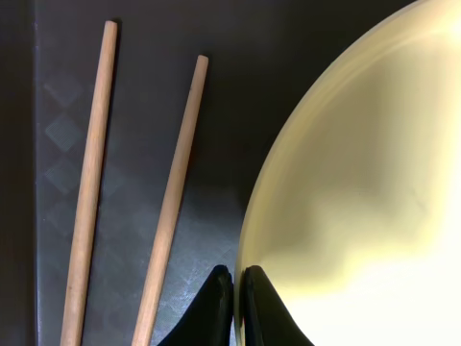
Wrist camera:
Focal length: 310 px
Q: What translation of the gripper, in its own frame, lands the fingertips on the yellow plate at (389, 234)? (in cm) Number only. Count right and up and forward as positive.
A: (5.1, 1.2, 0.9)
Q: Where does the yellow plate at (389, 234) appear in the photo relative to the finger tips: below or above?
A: above
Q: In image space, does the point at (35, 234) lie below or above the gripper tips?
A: above
